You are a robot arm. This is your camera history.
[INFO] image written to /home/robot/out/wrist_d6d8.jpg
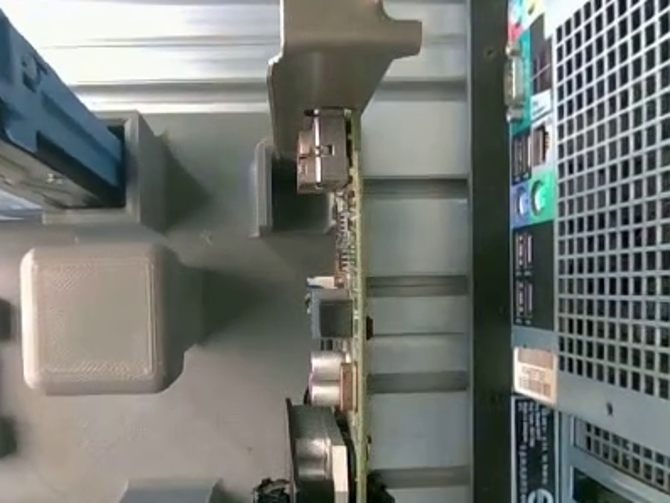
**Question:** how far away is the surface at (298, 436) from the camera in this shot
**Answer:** 14.1 centimeters.

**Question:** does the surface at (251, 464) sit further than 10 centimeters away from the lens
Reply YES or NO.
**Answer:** YES.

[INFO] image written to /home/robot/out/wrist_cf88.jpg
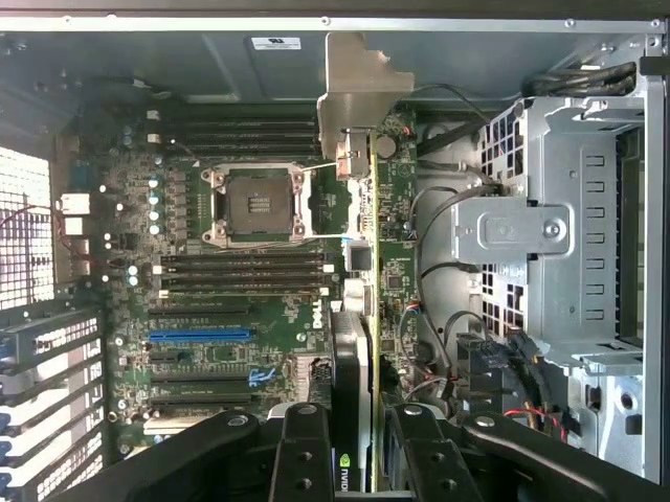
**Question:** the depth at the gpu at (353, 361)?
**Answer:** 12.9 centimeters.

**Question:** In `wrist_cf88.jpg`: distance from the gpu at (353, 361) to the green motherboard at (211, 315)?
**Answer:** 27.0 centimeters.

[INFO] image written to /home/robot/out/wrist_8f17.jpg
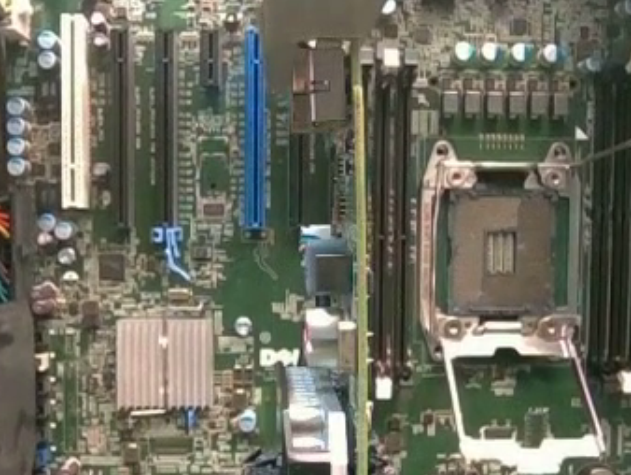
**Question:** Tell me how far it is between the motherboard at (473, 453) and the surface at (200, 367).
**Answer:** 12.7 centimeters.

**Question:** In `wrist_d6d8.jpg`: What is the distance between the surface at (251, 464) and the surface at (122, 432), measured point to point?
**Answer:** 5.3 centimeters.

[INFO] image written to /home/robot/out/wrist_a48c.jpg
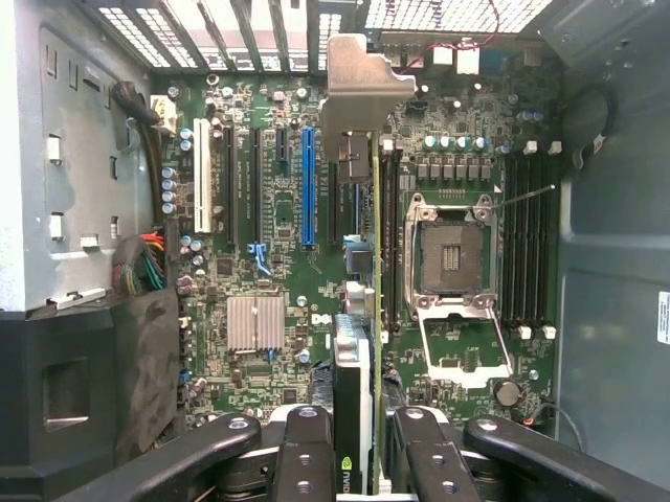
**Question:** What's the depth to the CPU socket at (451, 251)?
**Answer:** 33.4 centimeters.

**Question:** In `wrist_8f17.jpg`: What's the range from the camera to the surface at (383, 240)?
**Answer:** 34.5 centimeters.

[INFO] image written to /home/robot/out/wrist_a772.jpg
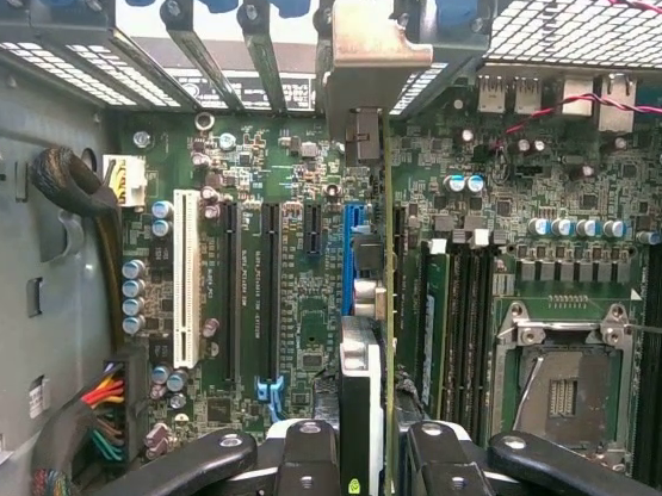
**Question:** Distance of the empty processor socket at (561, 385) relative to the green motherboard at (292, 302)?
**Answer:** 15.0 centimeters.

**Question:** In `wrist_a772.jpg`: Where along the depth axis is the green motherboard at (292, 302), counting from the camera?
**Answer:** 24.0 centimeters.

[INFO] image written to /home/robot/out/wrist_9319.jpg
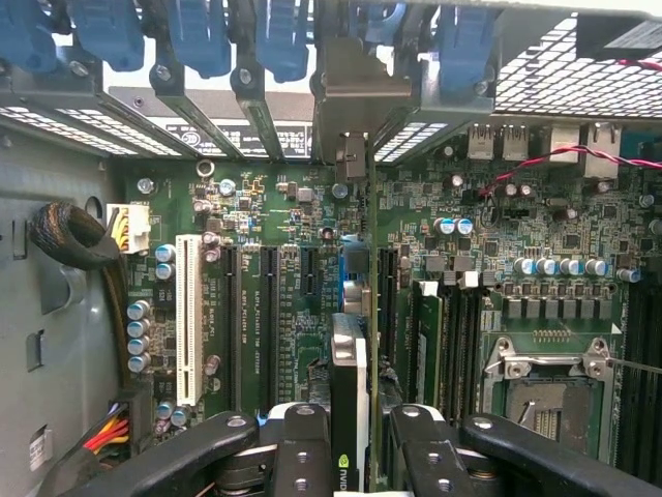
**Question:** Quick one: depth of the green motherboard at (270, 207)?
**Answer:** 21.3 centimeters.

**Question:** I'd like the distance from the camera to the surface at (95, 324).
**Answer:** 19.5 centimeters.

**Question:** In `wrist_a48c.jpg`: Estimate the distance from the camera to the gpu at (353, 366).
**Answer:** 12.5 centimeters.

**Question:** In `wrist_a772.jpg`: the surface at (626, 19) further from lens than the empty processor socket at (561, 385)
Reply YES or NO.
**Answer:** NO.

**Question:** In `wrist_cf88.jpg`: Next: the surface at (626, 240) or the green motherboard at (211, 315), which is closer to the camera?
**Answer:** The surface at (626, 240).

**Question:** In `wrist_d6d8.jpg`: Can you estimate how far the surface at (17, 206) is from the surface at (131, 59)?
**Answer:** 8.5 centimeters.

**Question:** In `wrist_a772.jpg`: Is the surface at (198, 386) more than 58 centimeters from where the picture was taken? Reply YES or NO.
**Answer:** NO.

